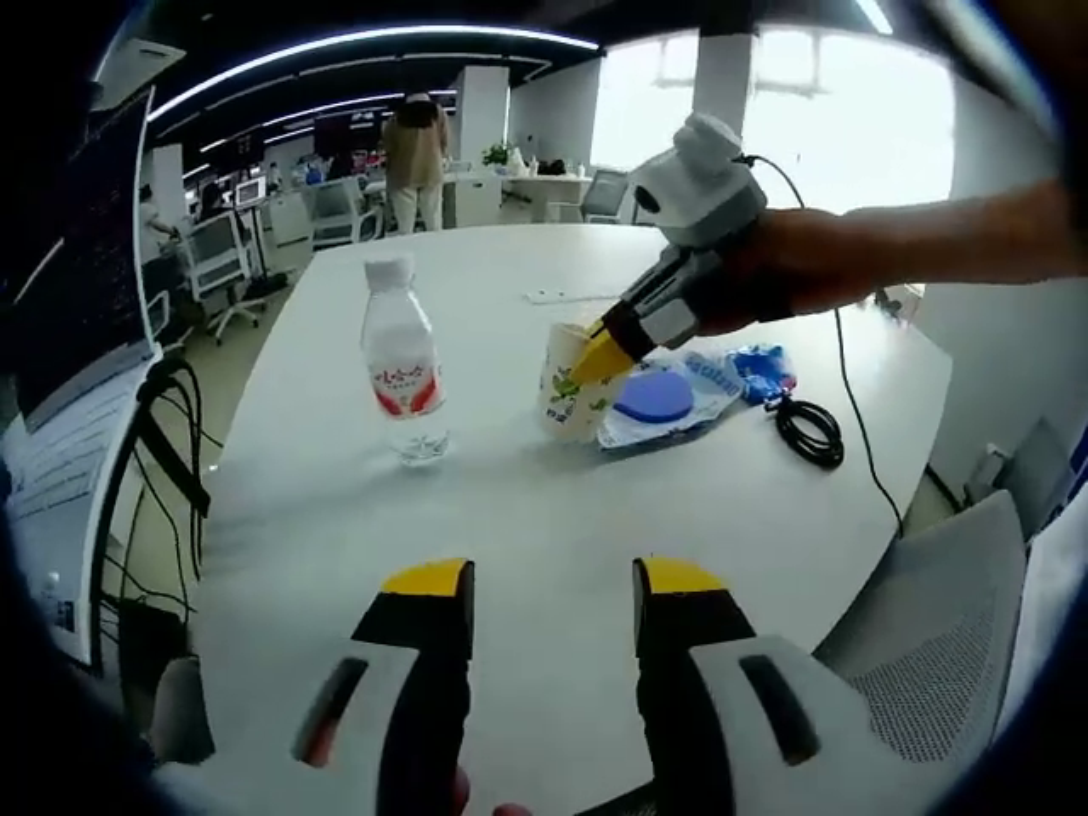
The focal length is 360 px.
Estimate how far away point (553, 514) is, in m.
0.268
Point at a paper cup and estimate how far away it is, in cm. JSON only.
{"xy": [572, 412], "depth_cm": 26.6}
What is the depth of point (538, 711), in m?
0.153
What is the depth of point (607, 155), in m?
3.598
